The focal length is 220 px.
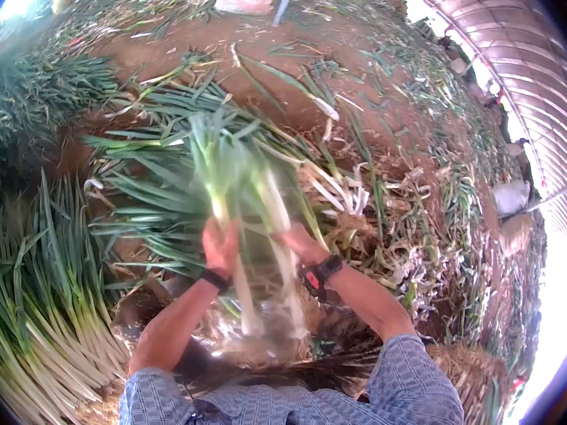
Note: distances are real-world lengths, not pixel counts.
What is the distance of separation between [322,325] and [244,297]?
40.6 centimetres

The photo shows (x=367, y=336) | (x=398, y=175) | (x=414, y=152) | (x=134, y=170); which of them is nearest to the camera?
(x=367, y=336)

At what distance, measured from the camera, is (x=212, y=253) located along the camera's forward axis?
0.38 m

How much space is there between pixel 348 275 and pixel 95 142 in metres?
1.14

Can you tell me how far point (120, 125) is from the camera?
2.457ft

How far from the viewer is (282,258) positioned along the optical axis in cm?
47.6

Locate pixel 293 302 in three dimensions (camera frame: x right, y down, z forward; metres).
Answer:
(0.023, 0.183, 0.413)

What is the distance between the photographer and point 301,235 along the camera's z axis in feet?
1.61

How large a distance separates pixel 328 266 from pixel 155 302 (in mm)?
351

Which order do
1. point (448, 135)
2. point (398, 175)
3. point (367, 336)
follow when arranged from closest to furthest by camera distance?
point (367, 336)
point (398, 175)
point (448, 135)

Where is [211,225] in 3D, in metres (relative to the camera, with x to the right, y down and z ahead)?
(-0.144, 0.027, 0.416)

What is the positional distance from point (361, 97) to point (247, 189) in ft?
3.87

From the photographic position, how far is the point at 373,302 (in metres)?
0.35

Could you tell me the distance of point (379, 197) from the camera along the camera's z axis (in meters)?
1.02

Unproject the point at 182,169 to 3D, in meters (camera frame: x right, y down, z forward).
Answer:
(-0.395, -0.168, 0.778)

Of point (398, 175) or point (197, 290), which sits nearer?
point (197, 290)

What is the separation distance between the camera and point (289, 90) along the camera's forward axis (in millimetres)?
1098

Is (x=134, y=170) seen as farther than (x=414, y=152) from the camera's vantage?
No

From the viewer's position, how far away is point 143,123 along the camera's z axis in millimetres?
802

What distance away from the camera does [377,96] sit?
1.36m

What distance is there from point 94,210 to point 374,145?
1470 mm

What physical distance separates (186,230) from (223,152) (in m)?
0.36

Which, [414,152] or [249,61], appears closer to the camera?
[249,61]
